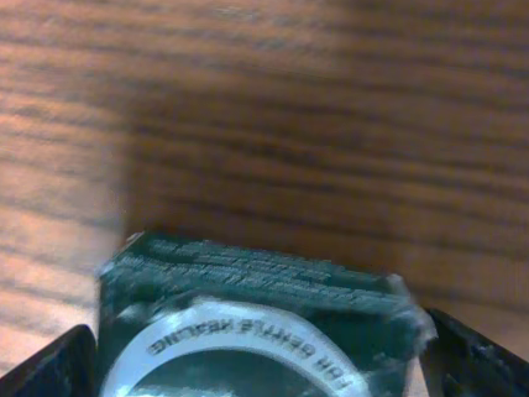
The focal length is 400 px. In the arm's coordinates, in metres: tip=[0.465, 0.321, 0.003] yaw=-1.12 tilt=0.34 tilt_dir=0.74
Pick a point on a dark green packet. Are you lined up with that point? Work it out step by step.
Dark green packet: at (261, 341)
Spot straight below the gripper: (247, 355)
Offset right in the picture ≈ 0.004 m
Offset up in the picture ≈ 0.013 m
Picture right, in the arm's axes = (cos(yaw), sin(yaw)) = (cos(-1.12), sin(-1.12)) = (0.436, -0.900)
Picture up, in the arm's axes = (-sin(yaw), cos(yaw)) = (0.900, 0.436)
Move = offset right · picture right + offset up · picture up = 0.004 · (0.436, -0.900) + 0.013 · (0.900, 0.436) = (0.013, 0.002) m
New position = tip + move = (0.465, 0.321) + (0.013, 0.002) = (0.478, 0.323) m
Length of the move = √(0.013² + 0.002²) = 0.013 m
Lined up (within 0.02 m)? 0.013 < 0.02, so yes
